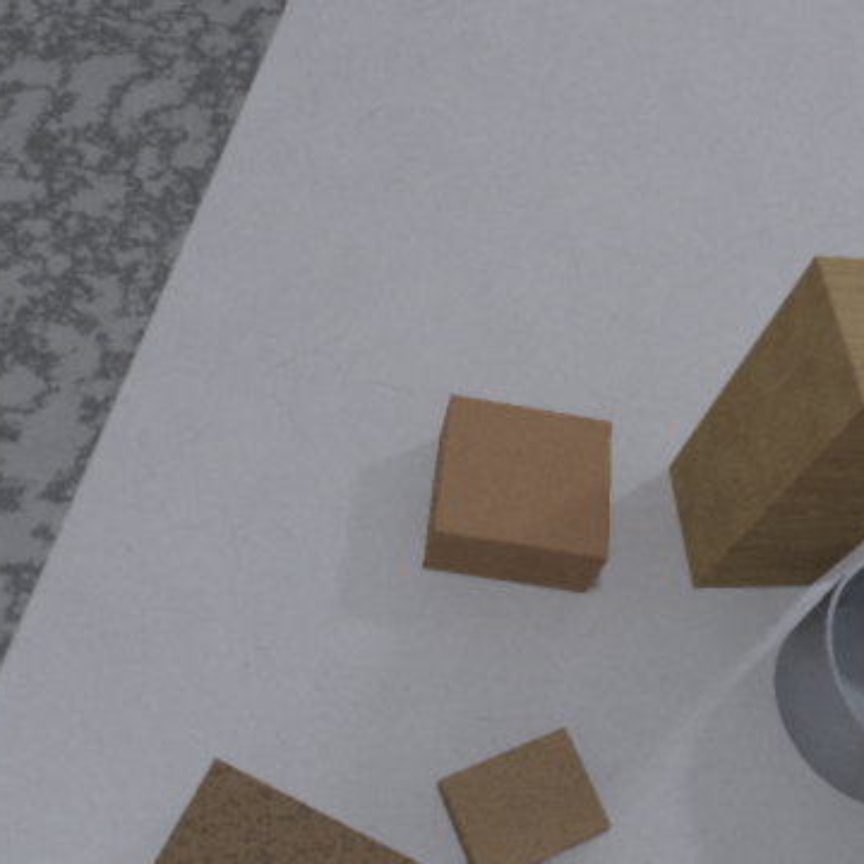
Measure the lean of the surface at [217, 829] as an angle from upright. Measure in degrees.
90

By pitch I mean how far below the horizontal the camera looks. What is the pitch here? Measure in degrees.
58

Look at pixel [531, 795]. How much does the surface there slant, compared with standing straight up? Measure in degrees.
90

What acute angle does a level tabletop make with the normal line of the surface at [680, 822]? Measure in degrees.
90

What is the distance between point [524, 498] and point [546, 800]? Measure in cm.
13.0

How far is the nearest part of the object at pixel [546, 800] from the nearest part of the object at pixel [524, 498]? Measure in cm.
6.8

